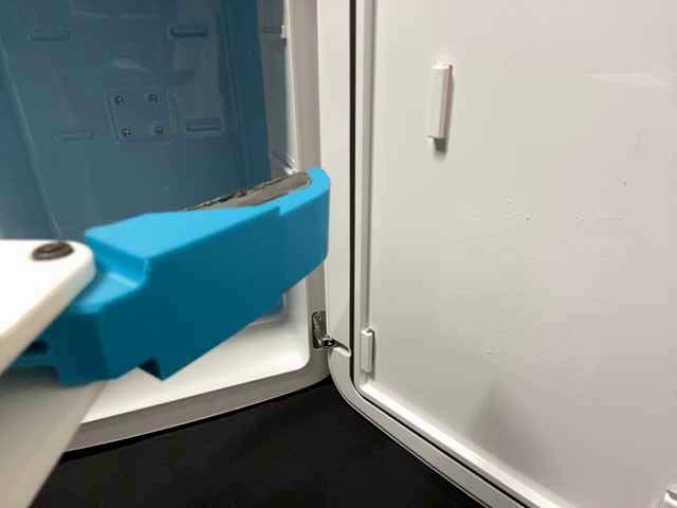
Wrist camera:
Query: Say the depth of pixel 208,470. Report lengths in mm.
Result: ~328 mm.
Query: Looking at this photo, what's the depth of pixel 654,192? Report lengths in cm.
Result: ~18.1 cm.
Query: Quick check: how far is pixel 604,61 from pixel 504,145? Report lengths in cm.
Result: ~5.1 cm.
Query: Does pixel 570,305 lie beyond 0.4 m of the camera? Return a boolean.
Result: False
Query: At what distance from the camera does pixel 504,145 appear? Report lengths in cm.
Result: ~21.8 cm.
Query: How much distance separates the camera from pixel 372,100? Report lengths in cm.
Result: ~26.5 cm.
